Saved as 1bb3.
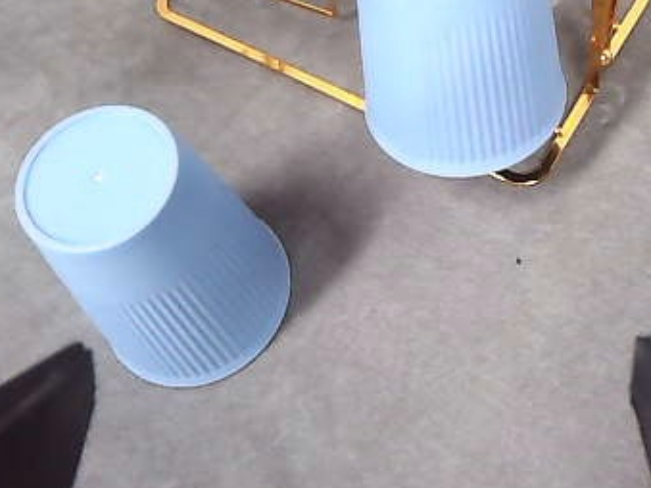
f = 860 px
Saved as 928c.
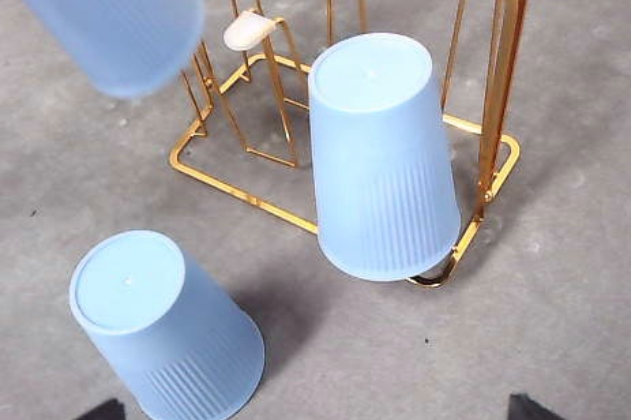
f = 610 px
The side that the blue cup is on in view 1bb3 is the left.
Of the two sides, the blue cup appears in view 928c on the left.
